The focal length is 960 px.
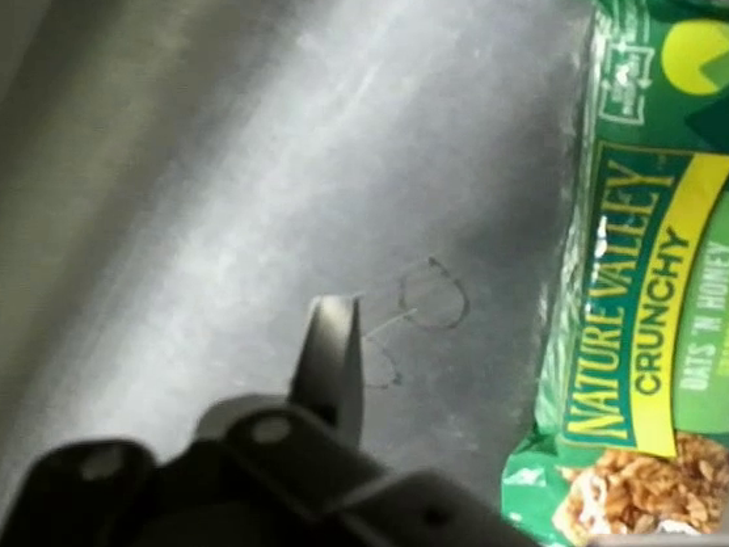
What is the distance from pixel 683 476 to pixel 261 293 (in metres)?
0.10

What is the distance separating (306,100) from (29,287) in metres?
0.08

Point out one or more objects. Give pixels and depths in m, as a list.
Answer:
- sachet (671,269): 0.174 m

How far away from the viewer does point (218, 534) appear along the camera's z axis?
0.12 m

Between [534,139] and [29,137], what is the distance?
10.1 cm

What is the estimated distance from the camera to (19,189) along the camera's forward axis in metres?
0.20

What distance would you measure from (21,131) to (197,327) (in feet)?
0.19

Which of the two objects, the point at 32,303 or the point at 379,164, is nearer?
the point at 379,164

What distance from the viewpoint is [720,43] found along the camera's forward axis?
0.15 meters

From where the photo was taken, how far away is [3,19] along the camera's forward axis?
16.2 cm

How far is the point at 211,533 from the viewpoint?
0.386 ft

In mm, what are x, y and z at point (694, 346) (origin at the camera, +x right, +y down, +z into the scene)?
(63, 14, 180)

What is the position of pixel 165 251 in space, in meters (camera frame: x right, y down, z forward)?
(-0.043, -0.005, 0.214)

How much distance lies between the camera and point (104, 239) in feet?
0.70

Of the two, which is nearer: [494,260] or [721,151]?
[721,151]

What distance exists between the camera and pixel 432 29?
18.4 cm

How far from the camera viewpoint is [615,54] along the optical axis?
16.0 centimetres

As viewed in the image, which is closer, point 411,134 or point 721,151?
point 721,151
